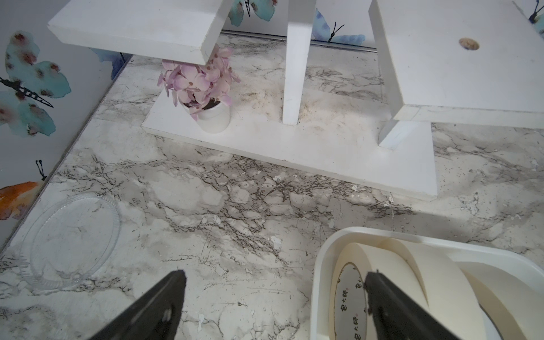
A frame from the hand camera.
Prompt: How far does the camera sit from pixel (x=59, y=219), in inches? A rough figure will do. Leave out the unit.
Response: 10

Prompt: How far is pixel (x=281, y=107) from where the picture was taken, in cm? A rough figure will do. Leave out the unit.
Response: 33

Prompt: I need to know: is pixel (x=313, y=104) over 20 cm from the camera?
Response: yes

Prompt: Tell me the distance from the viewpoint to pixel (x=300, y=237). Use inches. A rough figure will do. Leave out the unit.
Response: 10

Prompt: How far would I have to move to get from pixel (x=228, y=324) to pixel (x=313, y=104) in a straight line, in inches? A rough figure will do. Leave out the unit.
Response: 13

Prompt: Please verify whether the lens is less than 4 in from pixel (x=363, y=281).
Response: no

